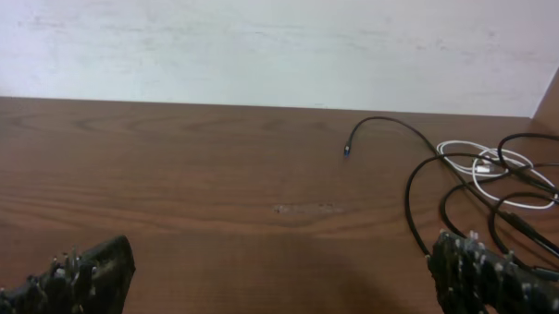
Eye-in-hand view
The photo places pixel [320, 67] at a depth of 58.3 cm.
In terms of distance to the camera, between pixel [350, 41] and pixel [196, 303] the larger belongs to pixel [350, 41].
Pixel [322, 109] has a depth from the camera of 62.6 cm.
Pixel [406, 156] is farther from the camera than pixel [174, 238] by 16.7 cm.
